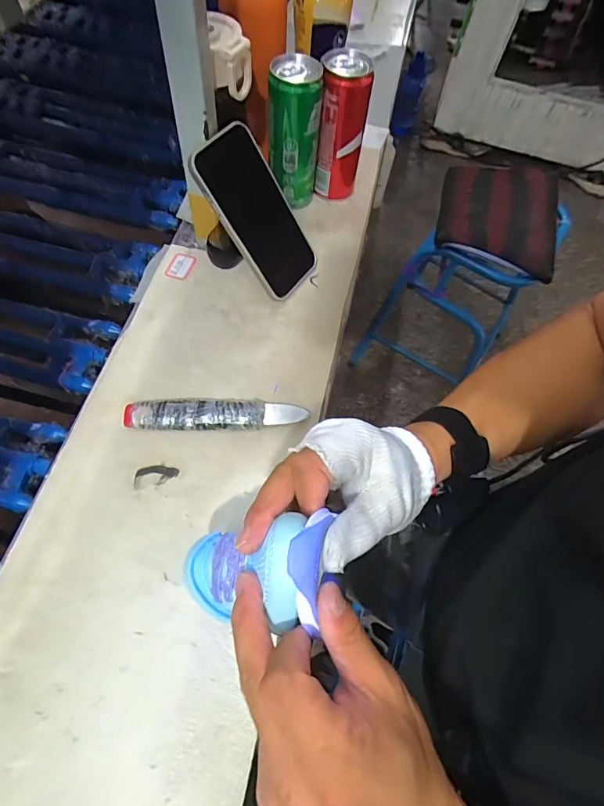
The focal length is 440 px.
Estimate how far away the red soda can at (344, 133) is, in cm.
50.7
